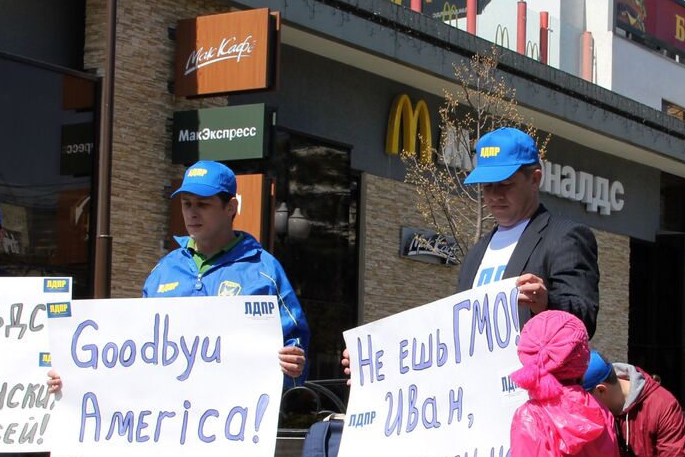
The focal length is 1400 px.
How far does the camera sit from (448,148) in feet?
84.8

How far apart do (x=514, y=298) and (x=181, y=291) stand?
1.78 metres

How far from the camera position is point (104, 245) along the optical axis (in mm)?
12392

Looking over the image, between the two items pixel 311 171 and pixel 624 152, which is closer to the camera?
pixel 311 171

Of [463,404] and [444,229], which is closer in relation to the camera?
[463,404]

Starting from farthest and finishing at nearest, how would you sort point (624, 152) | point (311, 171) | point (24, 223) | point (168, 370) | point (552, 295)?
point (624, 152) > point (311, 171) > point (24, 223) > point (168, 370) > point (552, 295)

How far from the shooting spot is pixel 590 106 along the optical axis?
30.5 m

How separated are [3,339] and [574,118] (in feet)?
79.3

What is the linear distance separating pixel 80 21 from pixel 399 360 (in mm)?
15280

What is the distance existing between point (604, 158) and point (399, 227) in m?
9.17

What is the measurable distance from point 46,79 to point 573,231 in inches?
582

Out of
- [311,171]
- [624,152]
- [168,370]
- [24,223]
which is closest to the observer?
[168,370]

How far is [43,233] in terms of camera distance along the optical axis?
1915 cm

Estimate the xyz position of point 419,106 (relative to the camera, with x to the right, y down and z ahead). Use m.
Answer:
(1.48, -2.33, 26.86)

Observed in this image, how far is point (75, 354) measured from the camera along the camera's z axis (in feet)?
20.8

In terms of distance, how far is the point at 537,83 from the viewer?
2872 centimetres

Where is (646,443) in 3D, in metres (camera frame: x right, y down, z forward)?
(1.48, 1.04, 6.67)

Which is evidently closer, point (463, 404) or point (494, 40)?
point (463, 404)

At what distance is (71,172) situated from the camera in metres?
19.6

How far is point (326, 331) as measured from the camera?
24.5 metres

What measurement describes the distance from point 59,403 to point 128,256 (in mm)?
13211

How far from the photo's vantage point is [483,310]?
5.25 meters

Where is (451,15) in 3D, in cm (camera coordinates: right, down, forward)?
(273, -530, 3509)
